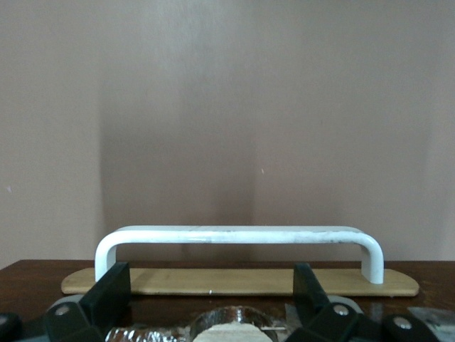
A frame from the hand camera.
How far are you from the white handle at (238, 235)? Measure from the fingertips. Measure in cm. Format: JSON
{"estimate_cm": 3.0}
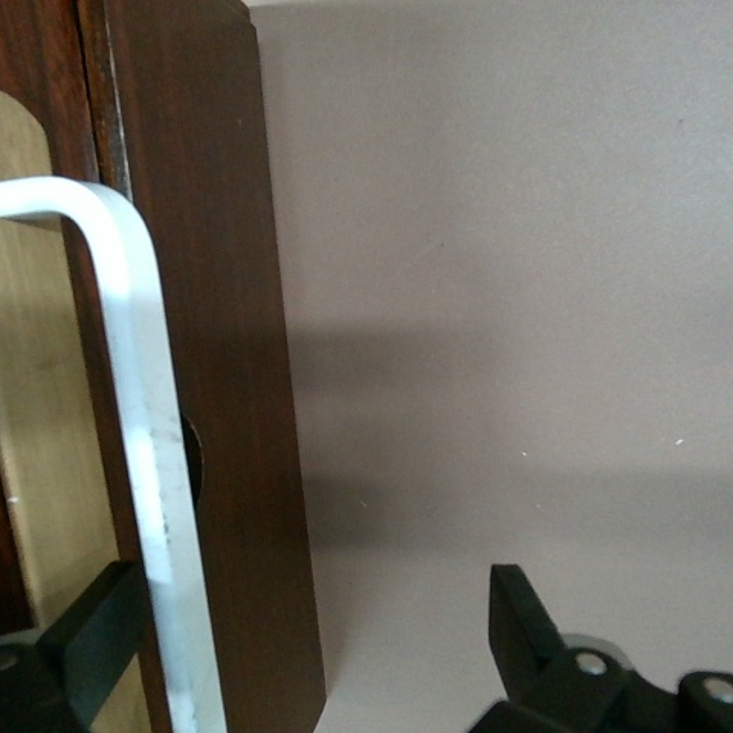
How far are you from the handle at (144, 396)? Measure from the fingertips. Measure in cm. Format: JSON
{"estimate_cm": 7.7}
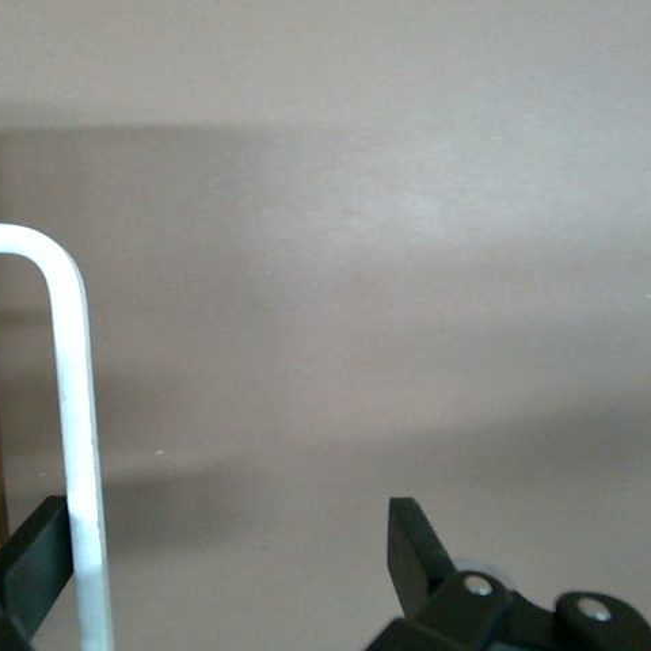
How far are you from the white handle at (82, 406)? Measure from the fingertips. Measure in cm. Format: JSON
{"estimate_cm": 6.5}
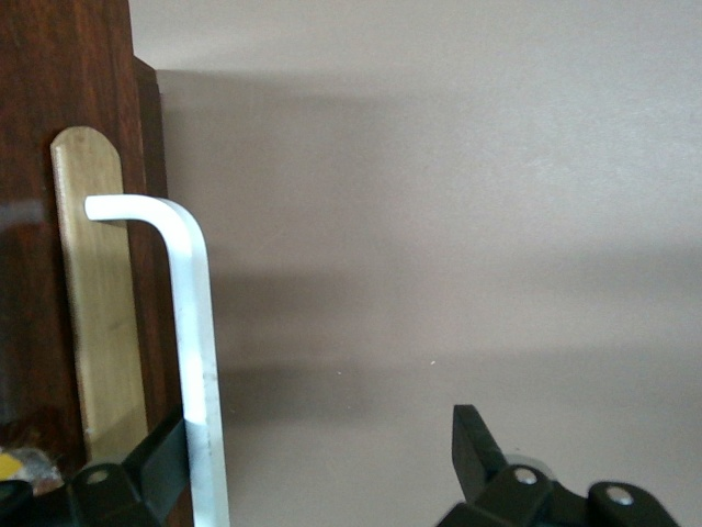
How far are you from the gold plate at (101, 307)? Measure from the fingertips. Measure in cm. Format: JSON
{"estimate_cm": 9.2}
